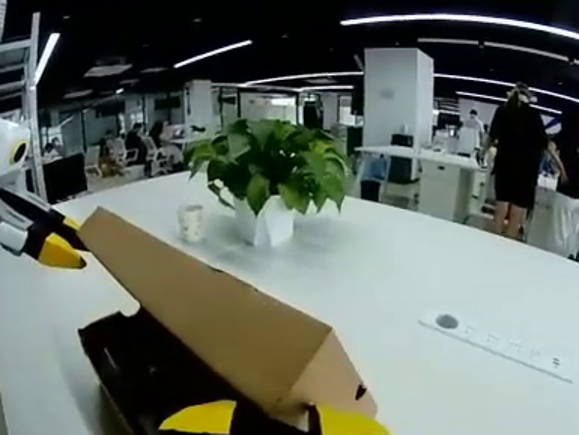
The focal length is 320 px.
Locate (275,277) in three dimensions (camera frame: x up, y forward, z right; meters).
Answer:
(-0.117, 0.611, -0.026)

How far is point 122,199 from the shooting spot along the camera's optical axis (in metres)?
1.271

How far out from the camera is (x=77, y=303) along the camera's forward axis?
0.495m

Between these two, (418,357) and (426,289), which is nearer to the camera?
(418,357)

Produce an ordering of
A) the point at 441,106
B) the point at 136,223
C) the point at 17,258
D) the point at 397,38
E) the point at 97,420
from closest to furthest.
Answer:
the point at 97,420 → the point at 17,258 → the point at 136,223 → the point at 397,38 → the point at 441,106

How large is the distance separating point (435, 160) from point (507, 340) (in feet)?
9.469

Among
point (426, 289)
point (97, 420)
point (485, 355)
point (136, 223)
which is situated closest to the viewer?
point (97, 420)

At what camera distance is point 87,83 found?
5.271 meters

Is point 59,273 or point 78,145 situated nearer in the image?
point 59,273

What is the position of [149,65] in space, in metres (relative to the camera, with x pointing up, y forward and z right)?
(3.210, 5.558, -2.785)

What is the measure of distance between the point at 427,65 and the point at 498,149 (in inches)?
145.99

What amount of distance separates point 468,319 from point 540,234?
2.621 meters

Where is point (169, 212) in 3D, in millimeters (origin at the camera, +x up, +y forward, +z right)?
(22, 1052, -416)

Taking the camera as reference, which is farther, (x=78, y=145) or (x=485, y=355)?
(x=78, y=145)

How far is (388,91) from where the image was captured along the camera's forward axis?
5195mm

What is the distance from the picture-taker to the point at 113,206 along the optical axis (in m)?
1.154

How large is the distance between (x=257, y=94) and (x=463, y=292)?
6.385 meters

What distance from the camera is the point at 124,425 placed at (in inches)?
10.40

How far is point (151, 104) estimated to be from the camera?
20.242 ft

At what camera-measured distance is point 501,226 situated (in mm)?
2355

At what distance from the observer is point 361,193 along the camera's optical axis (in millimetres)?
4267

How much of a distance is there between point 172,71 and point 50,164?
16.626ft

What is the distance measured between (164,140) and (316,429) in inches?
240.50
